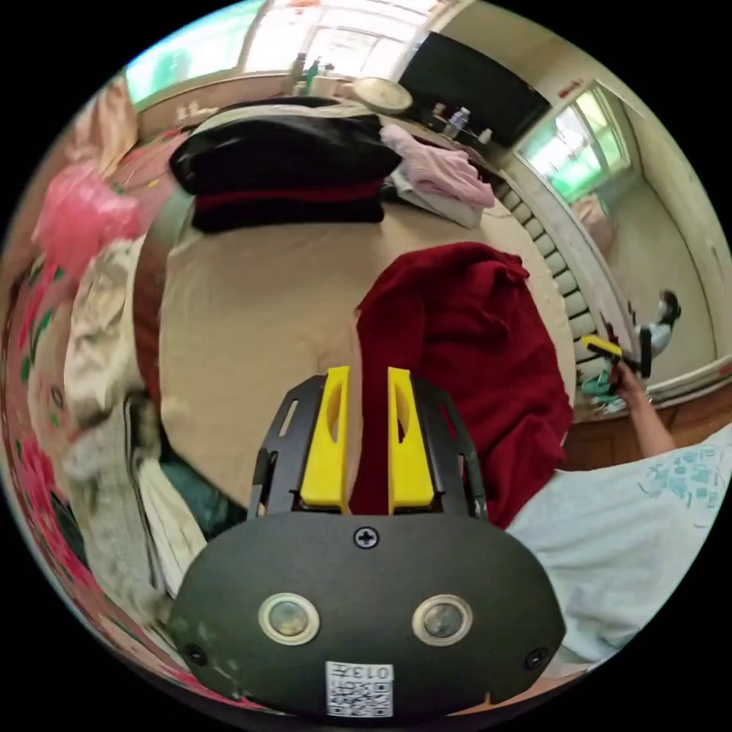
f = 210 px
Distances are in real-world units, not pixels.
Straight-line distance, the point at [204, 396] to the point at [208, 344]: 0.070 meters.
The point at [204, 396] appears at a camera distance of 0.226 meters.
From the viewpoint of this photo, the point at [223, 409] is 0.231 meters away.
